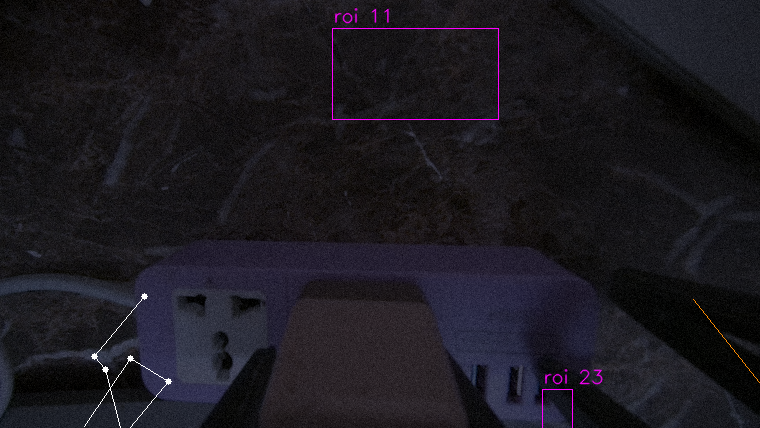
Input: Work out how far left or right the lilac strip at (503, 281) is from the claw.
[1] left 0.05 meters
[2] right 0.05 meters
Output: [2] right 0.05 meters
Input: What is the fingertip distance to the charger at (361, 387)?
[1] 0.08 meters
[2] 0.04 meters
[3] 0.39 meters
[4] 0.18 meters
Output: [2] 0.04 meters
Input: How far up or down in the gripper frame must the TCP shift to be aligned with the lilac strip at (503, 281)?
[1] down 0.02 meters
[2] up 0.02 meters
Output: [2] up 0.02 meters
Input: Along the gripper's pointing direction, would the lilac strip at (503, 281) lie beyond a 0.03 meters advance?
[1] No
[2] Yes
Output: [1] No
